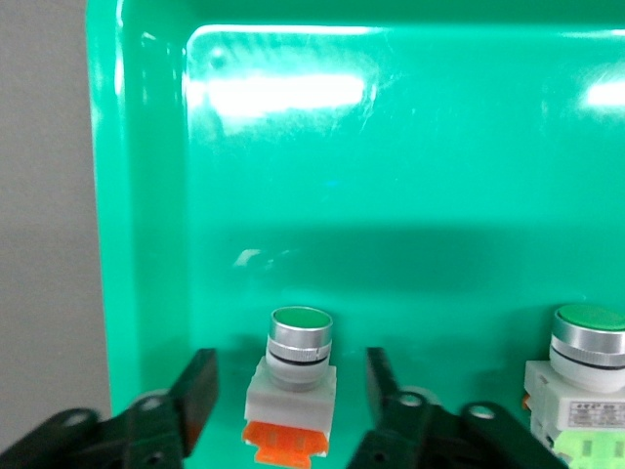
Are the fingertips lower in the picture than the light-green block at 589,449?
No
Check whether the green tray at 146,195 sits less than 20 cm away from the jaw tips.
Yes
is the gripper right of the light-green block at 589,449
No
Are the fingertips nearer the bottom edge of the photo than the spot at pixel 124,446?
No
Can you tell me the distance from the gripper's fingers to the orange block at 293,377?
9 mm
